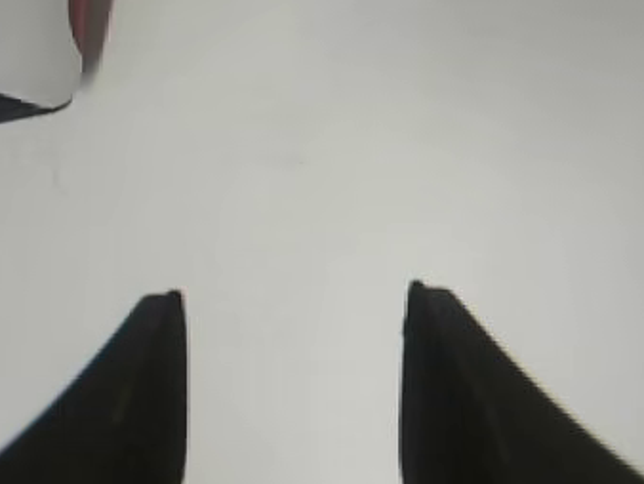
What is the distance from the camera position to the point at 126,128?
12.85 inches

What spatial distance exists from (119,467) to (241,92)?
242 mm

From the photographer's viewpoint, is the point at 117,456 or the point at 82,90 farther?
the point at 82,90

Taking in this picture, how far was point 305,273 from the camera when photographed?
0.323m

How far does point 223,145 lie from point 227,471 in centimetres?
11.7

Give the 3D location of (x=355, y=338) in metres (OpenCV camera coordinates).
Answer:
(0.011, 0.033, 0.323)

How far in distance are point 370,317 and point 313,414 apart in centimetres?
4.1

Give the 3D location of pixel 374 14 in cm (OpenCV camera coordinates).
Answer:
(1.7, -7.4, 30.0)

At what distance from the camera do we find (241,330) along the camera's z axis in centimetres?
33.2

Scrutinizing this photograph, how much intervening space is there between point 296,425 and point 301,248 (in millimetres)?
63

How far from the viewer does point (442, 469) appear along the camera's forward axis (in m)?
0.098

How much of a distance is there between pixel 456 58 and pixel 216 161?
8.9cm

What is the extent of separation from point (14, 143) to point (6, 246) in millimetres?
39

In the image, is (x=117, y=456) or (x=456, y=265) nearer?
(x=117, y=456)

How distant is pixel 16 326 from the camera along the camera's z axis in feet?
1.150

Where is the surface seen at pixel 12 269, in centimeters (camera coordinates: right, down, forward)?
(-11.5, 1.0, 34.7)

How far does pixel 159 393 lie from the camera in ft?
0.329

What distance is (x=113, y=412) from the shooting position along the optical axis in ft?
0.292

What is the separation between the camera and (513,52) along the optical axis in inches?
11.53

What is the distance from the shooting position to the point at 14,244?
345mm

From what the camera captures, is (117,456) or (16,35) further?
(16,35)
